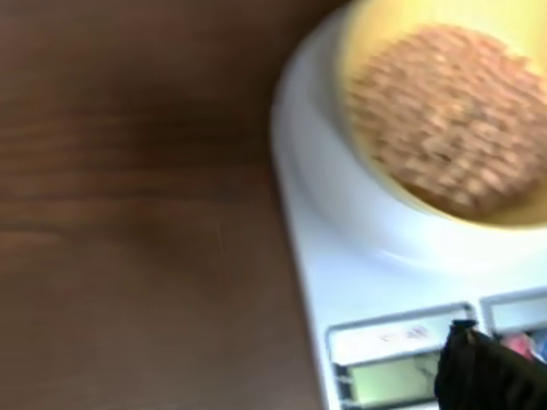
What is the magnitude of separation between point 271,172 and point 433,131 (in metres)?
0.09

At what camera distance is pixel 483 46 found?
24.1cm

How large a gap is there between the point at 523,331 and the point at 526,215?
2.60 inches

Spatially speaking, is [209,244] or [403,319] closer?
[403,319]

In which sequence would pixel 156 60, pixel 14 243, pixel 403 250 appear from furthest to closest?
pixel 156 60 → pixel 14 243 → pixel 403 250

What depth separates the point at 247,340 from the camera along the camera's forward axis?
0.25m

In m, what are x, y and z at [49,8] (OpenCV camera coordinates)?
(-0.137, -0.121, 0.284)

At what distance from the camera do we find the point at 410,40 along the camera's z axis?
0.766ft

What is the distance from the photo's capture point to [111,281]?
25.5cm

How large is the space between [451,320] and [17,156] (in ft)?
0.79

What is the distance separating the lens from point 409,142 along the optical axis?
0.23m

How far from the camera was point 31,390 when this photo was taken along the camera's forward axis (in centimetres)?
24.1

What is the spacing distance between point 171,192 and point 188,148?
0.088ft

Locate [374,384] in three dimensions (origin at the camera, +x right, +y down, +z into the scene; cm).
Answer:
(4.5, 8.2, 23.6)

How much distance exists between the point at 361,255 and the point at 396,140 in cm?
5.6

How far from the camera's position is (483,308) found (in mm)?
244

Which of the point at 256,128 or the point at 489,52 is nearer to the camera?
the point at 489,52

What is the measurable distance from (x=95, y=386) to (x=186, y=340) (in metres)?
0.05

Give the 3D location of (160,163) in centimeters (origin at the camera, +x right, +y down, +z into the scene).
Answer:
(-6.3, -2.3, 26.9)

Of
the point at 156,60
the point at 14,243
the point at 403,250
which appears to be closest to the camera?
the point at 403,250

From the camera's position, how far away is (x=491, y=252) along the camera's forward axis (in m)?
0.24

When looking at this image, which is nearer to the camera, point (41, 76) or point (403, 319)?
point (403, 319)

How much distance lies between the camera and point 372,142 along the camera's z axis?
0.22m
